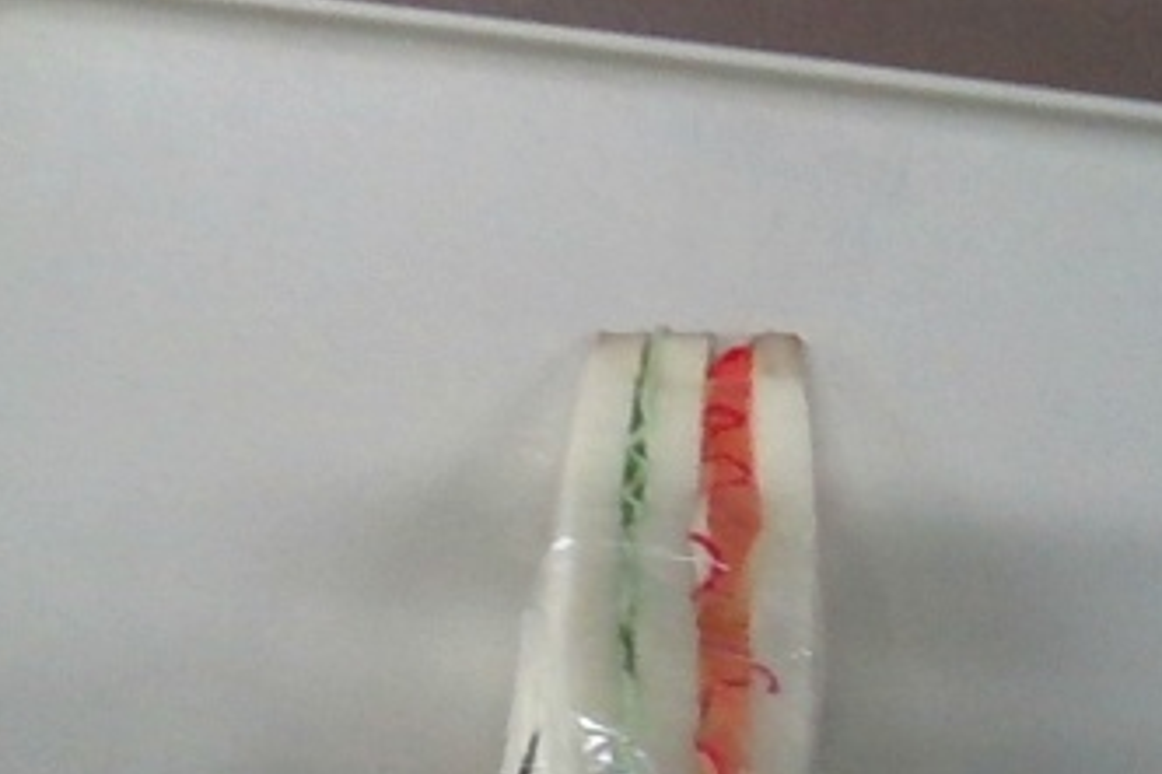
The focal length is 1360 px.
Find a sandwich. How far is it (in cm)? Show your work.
Location: (659, 667)
Edge pixels: (519, 653), (817, 695)
Apparent size = √((817 − 519)² + (695 − 653)²) = 301 px
Physical size ≈ 5.9 cm
Depth = focal length × physical size / apparent size = 1360 × 5.9 / 301 = 26.7 cm
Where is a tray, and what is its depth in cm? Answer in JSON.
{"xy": [159, 418], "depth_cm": 31.2}
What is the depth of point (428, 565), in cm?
31.7
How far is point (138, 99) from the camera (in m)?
0.29
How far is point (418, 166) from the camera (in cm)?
29.5
